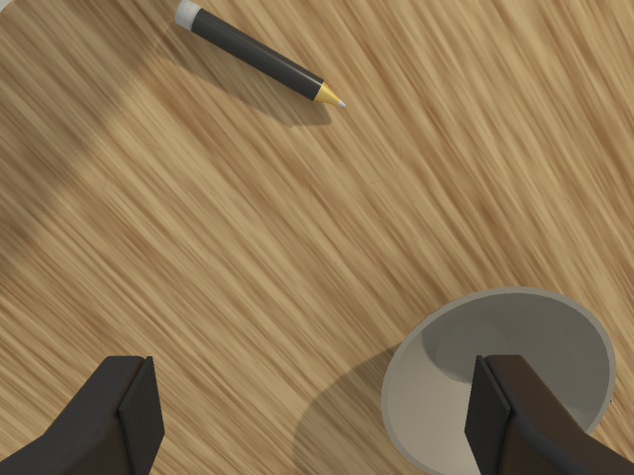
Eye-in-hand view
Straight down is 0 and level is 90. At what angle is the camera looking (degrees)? approximately 19 deg
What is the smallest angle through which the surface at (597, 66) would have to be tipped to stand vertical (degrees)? approximately 90 deg
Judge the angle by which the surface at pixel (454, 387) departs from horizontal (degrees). approximately 39 deg
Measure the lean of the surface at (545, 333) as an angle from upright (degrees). approximately 47 deg
